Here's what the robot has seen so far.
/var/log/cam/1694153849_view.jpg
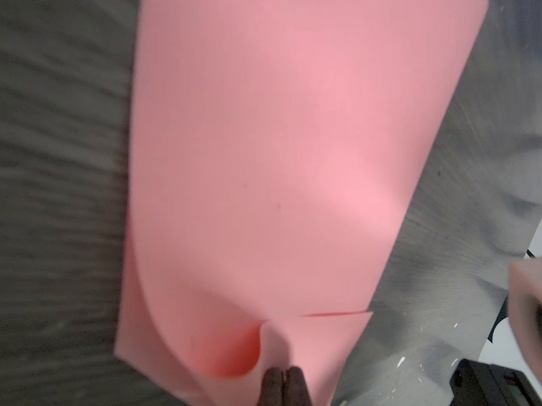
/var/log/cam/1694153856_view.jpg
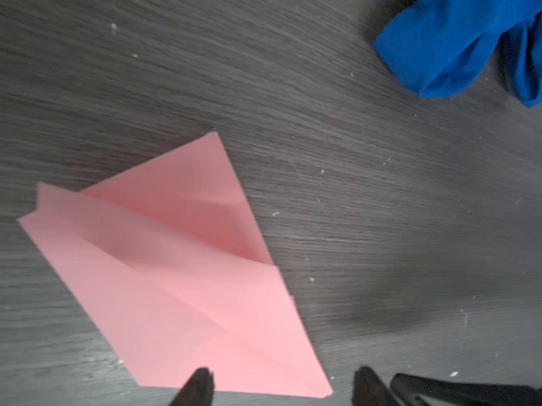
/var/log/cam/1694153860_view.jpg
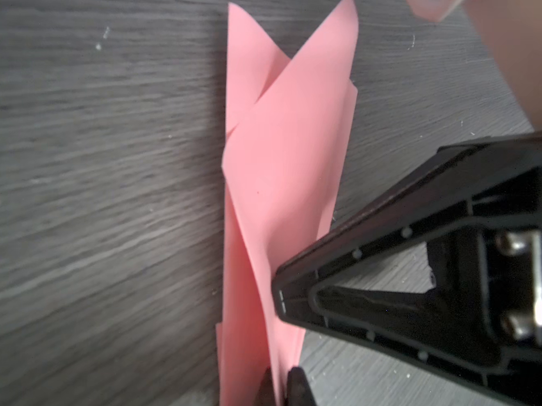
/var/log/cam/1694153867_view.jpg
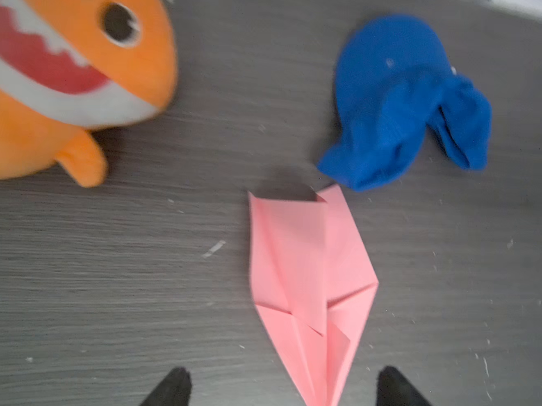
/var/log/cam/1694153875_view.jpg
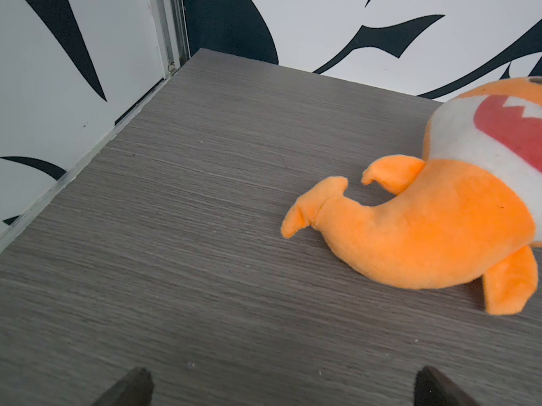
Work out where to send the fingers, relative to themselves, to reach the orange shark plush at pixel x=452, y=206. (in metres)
Right: 0.103m / up: 0.026m / forward: 0.087m.
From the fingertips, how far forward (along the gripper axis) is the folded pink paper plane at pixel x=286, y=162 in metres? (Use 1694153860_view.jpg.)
0.050m.
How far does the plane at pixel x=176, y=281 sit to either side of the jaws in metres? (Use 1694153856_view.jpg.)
Left: 0.057m.
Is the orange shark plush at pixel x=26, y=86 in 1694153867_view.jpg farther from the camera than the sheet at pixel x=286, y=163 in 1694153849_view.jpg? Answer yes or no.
Yes.
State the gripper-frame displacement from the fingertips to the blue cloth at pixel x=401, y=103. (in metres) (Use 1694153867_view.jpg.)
Right: 0.113m / up: 0.070m / forward: 0.207m.
